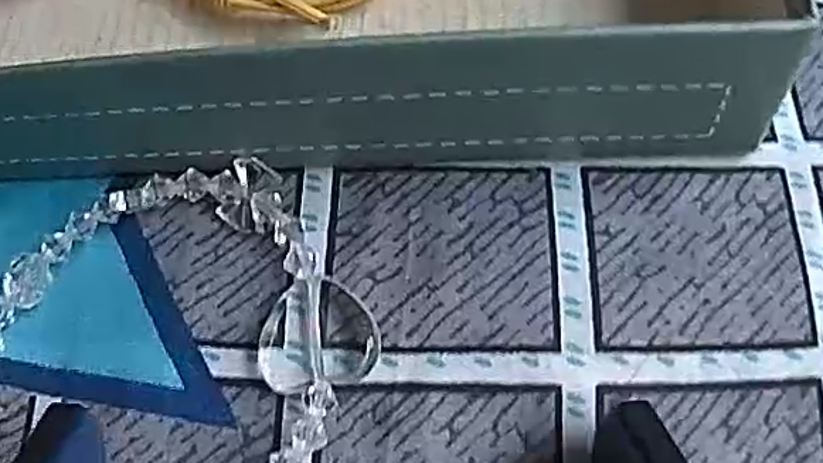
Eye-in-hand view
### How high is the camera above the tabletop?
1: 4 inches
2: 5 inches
2

